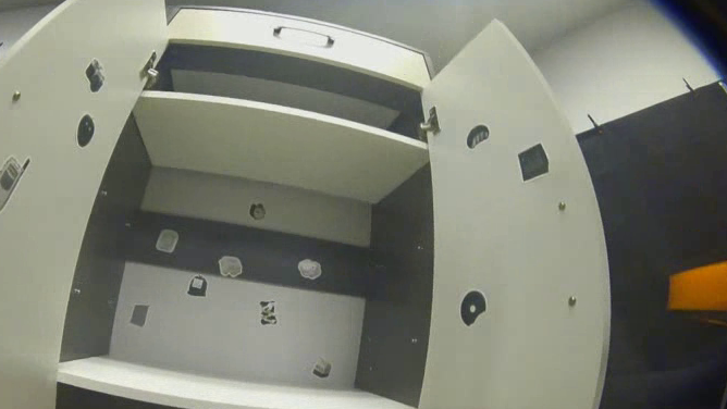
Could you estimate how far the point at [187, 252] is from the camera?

It's about 58 cm away.

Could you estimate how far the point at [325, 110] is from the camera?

It's about 69 cm away.

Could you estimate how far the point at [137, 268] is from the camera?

It's about 53 cm away.

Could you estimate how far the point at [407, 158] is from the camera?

It's about 57 cm away.

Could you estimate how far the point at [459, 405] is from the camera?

It's about 32 cm away.

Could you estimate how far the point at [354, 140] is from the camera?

It's about 53 cm away.

